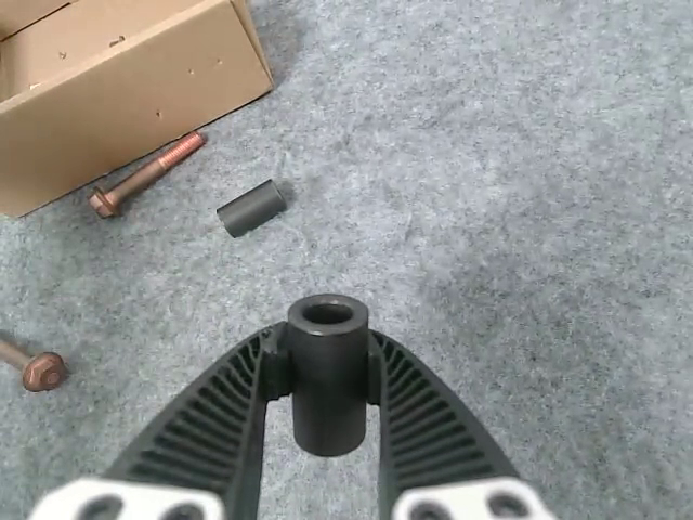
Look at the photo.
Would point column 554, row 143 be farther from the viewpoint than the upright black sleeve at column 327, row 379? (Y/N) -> Y
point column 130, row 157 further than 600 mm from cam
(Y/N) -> N
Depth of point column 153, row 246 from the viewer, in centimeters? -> 27.7 cm
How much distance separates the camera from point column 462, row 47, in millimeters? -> 290 mm
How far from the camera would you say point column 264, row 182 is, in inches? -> 10.3 in
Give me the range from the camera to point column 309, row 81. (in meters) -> 0.305 m
